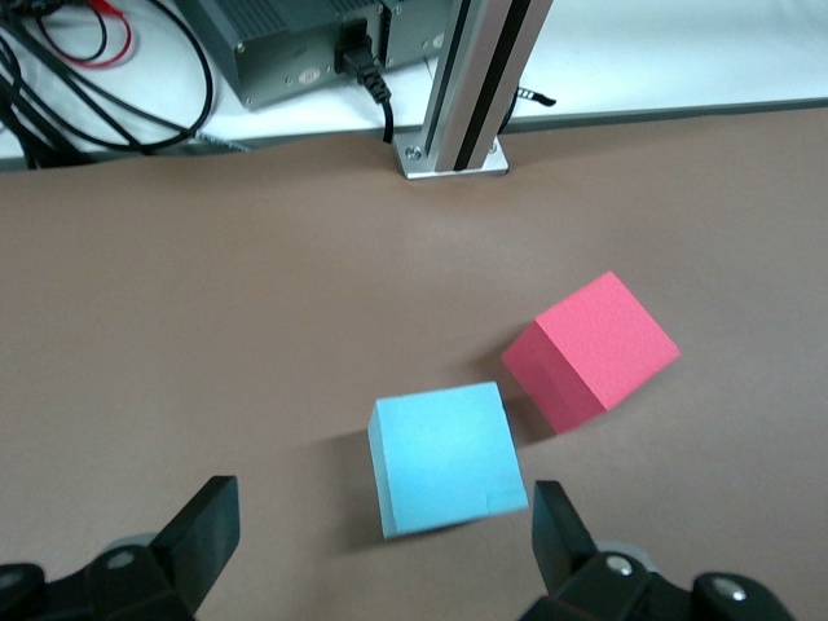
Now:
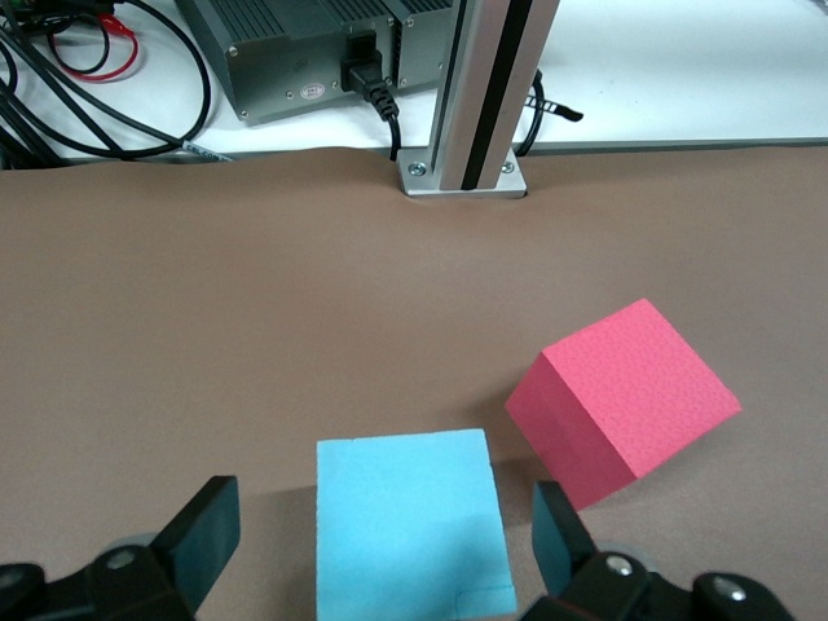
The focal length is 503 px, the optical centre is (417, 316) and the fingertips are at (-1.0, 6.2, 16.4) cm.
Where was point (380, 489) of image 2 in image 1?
[426, 432]
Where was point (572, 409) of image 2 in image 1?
[558, 362]
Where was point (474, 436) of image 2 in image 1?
[490, 388]
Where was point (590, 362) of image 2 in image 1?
[571, 325]
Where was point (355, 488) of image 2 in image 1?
[409, 431]
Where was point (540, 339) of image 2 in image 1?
[527, 301]
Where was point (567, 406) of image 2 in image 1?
[554, 360]
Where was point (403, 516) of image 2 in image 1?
[444, 450]
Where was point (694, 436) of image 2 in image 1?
[646, 377]
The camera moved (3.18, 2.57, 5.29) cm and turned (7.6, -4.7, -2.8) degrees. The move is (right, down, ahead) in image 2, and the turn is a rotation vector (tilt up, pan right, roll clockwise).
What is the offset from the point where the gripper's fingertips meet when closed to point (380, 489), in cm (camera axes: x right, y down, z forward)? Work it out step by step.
In image 1: (426, 432)
Lens distortion: small
With the camera's turn undone = (426, 432) rotated by (-7.6, 4.7, 2.8) degrees = (461, 507)
Shift in x = 461 - 380 = 81 px
Pixels from centre = 461 - 417 = 44 px
Depth = (focal length * move right - pixels from centre * move ahead) / shift = (503 * 3.18 - 44 * 5.29) / 81 = (1599.54 - 232.76) / 81 = 1366.78 / 81 = 16.9 cm
Right of the camera = (x - centre x) * depth / focal length = (380 - 417) * 16.9 / 503 = -1.2 cm
Down from the camera = (y - centre y) * depth / focal length = (489 - 316) * 16.9 / 503 = 5.8 cm
Offset = (right, down, depth) - fingertips = (-1.2, 5.8, 16.9) - (-1.0, 6.2, 16.4) = (-0.2, -0.4, 0.5) cm
Between the fingers? maybe
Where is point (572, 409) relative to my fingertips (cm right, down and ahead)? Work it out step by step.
In image 1: (558, 362)
Lens distortion: small
With the camera's turn undone = (558, 362) rotated by (-7.6, 4.7, 2.8) degrees = (603, 441)
Shift in y = 441 - 409 = 32 px
Pixels from centre = 441 - 316 = 125 px
Depth = (focal length * move down - pixels from centre * move ahead) / shift = (503 * 2.57 - 125 * 5.29) / 32 = (1292.71 - 661.25) / 32 = 631.46 / 32 = 19.7 cm
Right of the camera = (x - centre x) * depth / focal length = (572 - 417) * 19.7 / 503 = 6.1 cm
Down from the camera = (y - centre y) * depth / focal length = (409 - 316) * 19.7 / 503 = 3.6 cm
Offset = (right, down, depth) - fingertips = (6.1, 3.6, 19.7) - (-1.0, 6.2, 16.4) = (7.1, -2.6, 3.3) cm
Between the fingers? no
